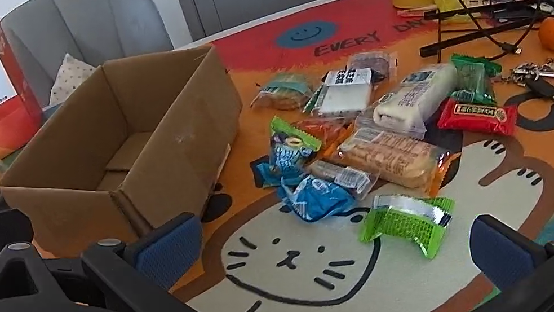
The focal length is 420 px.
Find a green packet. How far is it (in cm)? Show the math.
Position in the image: (407, 223)
Edges: (368, 210), (446, 231)
Apparent span = sqrt((446 - 368)**2 + (231 - 210)**2) = 81 px
Physical span ~ 5.7 cm
Depth = focal length * physical span / apparent span = 420 * 5.7 / 81 = 29.6 cm
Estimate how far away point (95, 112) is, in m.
0.40
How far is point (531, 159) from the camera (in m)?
0.32
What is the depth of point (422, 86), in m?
0.37
